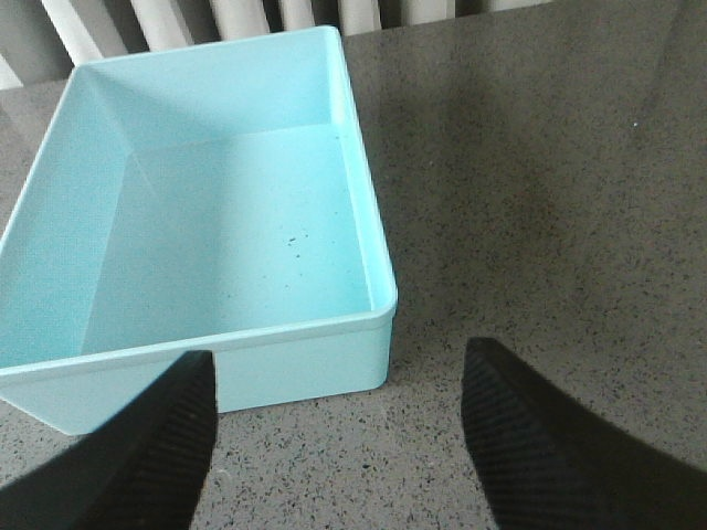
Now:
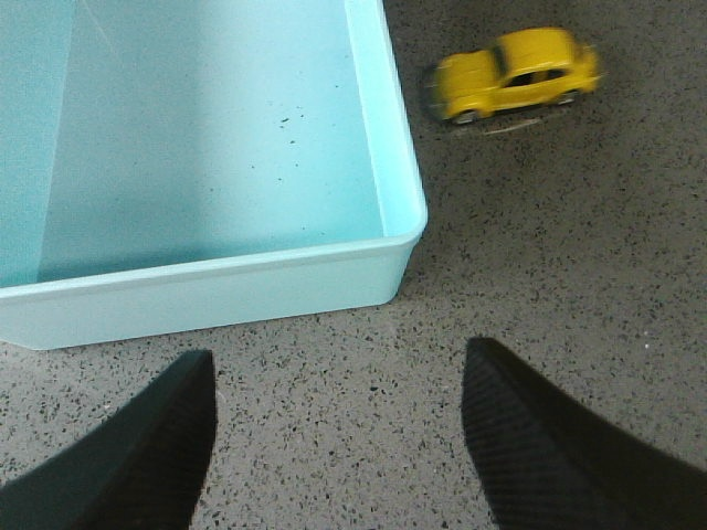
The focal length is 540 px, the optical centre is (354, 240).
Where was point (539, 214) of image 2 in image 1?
[509, 310]
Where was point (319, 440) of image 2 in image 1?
[316, 514]
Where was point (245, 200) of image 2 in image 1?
[257, 304]
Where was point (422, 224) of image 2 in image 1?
[394, 299]
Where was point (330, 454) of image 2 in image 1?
[326, 527]
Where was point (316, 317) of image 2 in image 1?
[315, 402]
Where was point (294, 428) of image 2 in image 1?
[293, 504]
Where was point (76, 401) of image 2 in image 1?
hidden
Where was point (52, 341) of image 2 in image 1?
[84, 424]
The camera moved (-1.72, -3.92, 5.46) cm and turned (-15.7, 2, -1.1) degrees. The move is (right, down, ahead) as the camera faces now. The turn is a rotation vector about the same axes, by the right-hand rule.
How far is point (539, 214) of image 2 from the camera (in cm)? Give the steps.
In image 1: (509, 310)
Lens distortion: small
Without the rotation = (509, 310) rotated by (15.7, -2, 1.1) degrees = (489, 164)
Shift in x = 489 - 539 = -50 px
Pixels from centre = 489 - 354 = 135 px
Depth = (focal length · move right - pixels from centre · move ahead) / shift = (540 · (-1.72) - 135 · 5.46) / (-50) = (-928.8 - 737.1) / (-50) = -1665.9 / (-50) = 33.3 cm
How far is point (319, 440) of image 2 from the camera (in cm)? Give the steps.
In image 1: (316, 514)
Lens distortion: small
Without the rotation = (316, 514) rotated by (15.7, -2, 1.1) degrees = (298, 347)
Shift in y = 347 - 440 = -93 px
Pixels from centre = 347 - 240 = 107 px
Depth = (focal length · move down - pixels from centre · move ahead) / shift = (540 · (-3.92) - 107 · 5.46) / (-93) = (-2116.8 - 584.22) / (-93) = -2701.02 / (-93) = 29.0 cm
